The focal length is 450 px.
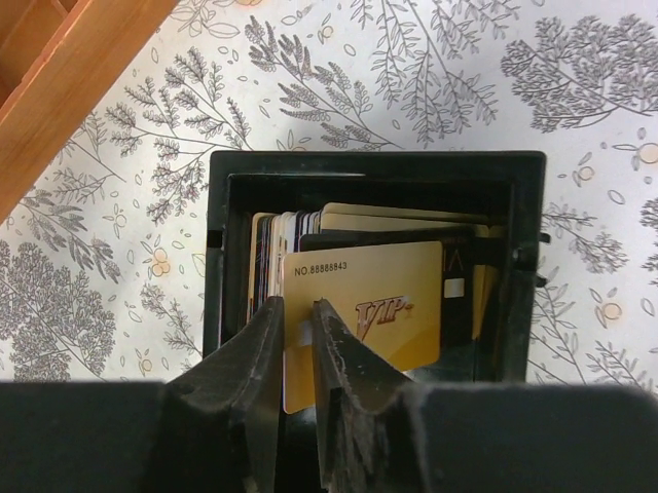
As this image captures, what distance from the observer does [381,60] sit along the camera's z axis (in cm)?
23.2

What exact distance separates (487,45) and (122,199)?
22.6 centimetres

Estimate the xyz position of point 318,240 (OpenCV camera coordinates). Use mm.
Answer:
(-4, -2, 166)

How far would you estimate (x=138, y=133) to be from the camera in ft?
0.89

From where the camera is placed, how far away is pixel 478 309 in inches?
7.80

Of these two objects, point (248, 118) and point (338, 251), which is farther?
point (248, 118)

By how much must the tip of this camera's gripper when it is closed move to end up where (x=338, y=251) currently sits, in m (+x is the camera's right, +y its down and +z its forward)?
(0.014, -0.018, 0.002)

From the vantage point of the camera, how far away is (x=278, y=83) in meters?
0.25

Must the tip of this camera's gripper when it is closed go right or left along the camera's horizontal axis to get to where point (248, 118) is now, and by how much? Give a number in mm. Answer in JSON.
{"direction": "left", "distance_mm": 36}

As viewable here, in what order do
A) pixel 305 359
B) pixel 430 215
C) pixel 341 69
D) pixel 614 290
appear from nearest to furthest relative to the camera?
pixel 305 359 < pixel 430 215 < pixel 614 290 < pixel 341 69

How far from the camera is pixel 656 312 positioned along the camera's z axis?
0.677 feet

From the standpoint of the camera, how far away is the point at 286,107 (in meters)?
0.25

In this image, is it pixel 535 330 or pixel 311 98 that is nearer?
pixel 535 330

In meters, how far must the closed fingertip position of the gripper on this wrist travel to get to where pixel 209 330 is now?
0.05

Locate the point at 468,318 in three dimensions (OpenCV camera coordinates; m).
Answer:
(0.061, 0.032, 0.198)

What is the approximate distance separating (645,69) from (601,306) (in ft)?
0.35

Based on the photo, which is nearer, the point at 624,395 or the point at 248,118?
the point at 624,395

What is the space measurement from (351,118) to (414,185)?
0.09 meters

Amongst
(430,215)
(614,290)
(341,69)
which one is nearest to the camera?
(430,215)

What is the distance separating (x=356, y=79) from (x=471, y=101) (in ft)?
0.20

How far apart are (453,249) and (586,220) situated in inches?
2.72

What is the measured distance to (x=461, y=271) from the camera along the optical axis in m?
0.20

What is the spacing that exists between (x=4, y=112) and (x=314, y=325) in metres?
0.23

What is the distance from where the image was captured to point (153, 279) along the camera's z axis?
0.27 metres

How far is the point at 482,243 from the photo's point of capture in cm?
19.7

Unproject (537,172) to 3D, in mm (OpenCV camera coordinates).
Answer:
(65, -23, 145)

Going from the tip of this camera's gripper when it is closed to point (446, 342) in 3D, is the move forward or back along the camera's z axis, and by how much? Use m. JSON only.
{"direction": "forward", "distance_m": 0.049}
